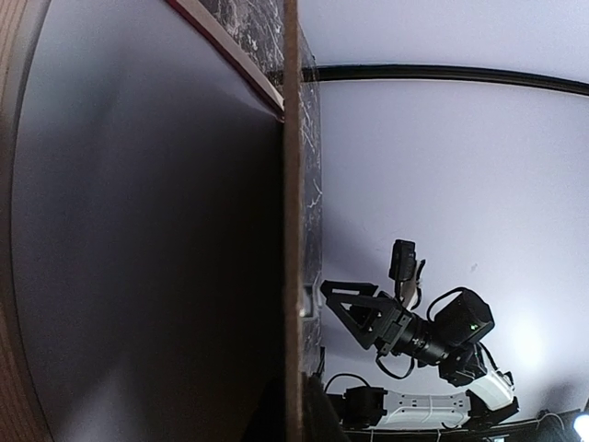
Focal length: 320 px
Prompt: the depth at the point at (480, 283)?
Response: approx. 696 mm

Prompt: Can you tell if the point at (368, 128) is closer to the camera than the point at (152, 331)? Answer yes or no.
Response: no

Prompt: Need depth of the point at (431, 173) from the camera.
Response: approx. 726 mm

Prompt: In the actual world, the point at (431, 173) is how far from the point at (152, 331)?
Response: approx. 756 mm

